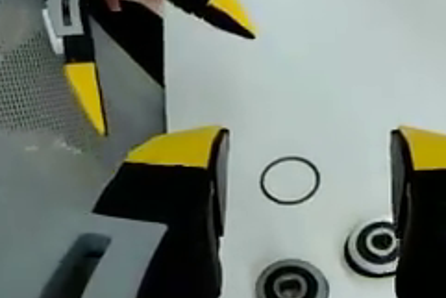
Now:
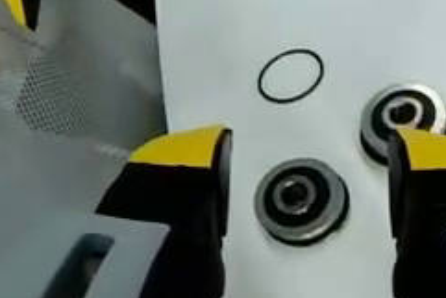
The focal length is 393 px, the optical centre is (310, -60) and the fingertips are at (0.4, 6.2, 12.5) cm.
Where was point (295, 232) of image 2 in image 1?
out of view
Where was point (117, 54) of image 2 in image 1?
[126, 109]
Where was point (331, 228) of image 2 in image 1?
out of view
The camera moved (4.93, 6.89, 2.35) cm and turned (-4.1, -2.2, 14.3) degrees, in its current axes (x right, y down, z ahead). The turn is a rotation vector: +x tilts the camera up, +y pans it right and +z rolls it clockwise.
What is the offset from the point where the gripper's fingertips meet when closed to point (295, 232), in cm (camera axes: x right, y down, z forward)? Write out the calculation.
In image 1: out of view, so can't triangulate
Depth by eye ~ 13.2 cm
Right of the camera ~ -0.6 cm
Down from the camera ~ 12.3 cm
From the fingertips = (right, down, depth) - fingertips = (-0.6, 12.3, 13.2) - (0.4, 6.2, 12.5) = (-1.0, 6.1, 0.7) cm
Would closing now pinch that exact spot? no
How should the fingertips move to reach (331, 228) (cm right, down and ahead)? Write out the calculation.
In image 1: out of view, so can't triangulate
Depth by eye ~ 13.5 cm
Right of the camera ~ 0.9 cm
Down from the camera ~ 12.3 cm
From the fingertips = (right, down, depth) - fingertips = (0.9, 12.3, 13.5) - (0.4, 6.2, 12.5) = (0.5, 6.1, 1.0) cm
Would closing now pinch that exact spot? no
